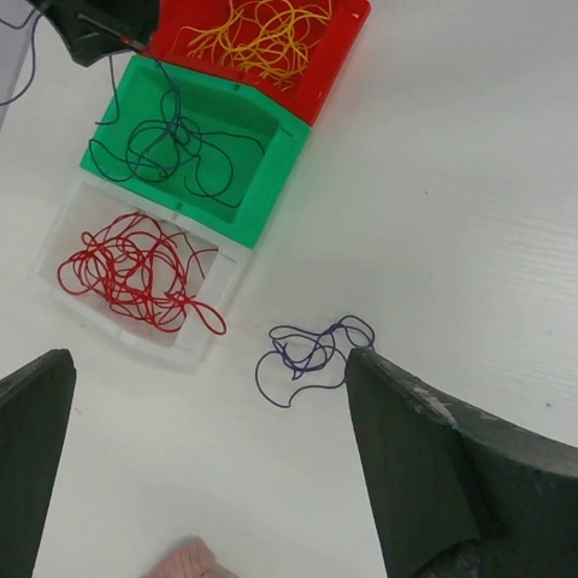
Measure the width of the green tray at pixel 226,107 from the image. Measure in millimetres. Around 118 millimetres across.
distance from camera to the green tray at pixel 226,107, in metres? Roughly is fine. Roughly 0.48 metres.
